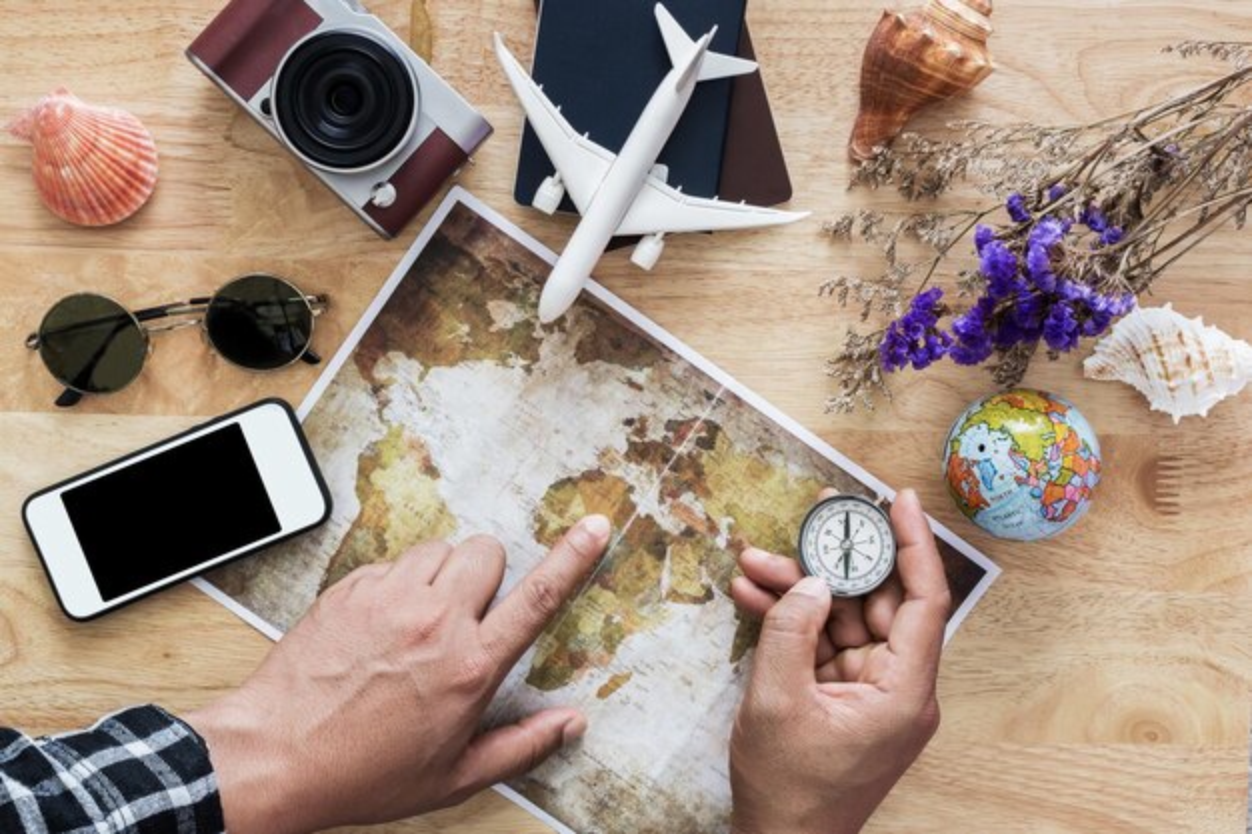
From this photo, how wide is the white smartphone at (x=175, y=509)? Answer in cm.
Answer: 6.0 cm
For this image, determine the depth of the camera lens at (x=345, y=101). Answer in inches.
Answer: 31.1 in
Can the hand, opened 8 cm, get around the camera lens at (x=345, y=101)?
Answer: yes
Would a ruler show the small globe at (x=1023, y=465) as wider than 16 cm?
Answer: no
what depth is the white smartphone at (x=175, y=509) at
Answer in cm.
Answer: 81.8 cm
